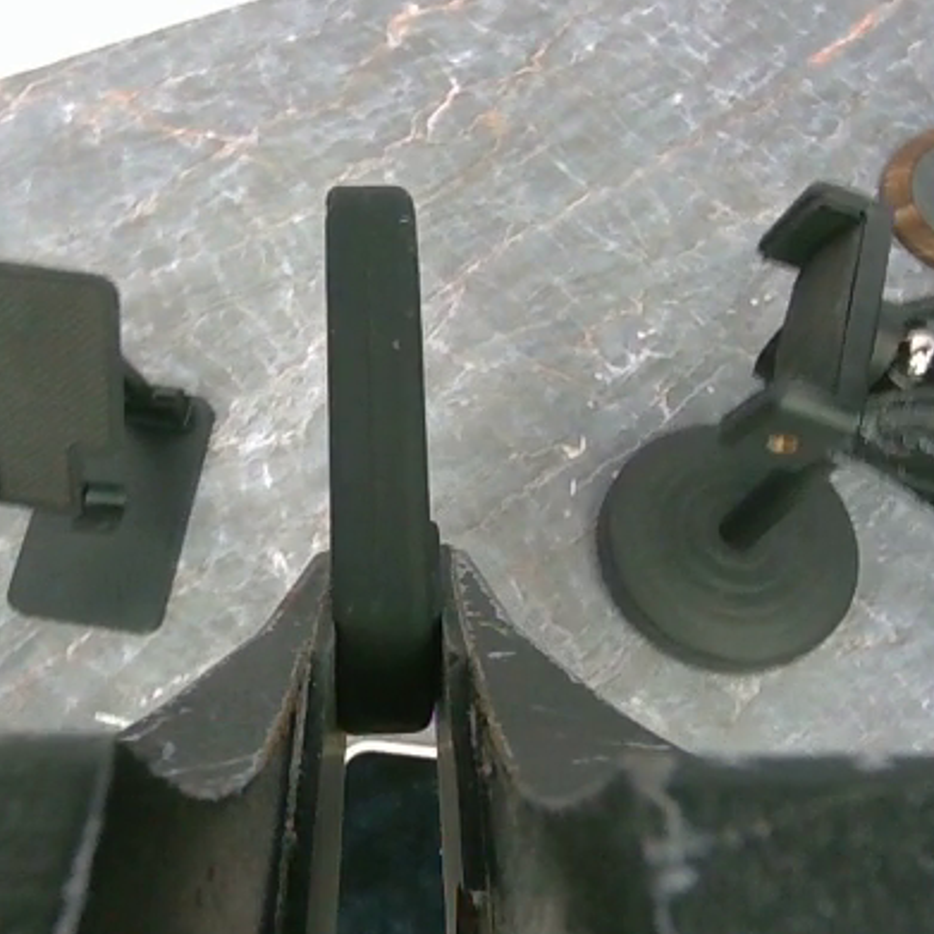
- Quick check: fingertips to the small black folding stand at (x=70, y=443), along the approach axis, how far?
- 14.1 cm
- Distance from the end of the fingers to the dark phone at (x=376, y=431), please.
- 4.5 cm
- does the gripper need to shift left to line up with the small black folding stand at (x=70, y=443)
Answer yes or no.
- yes
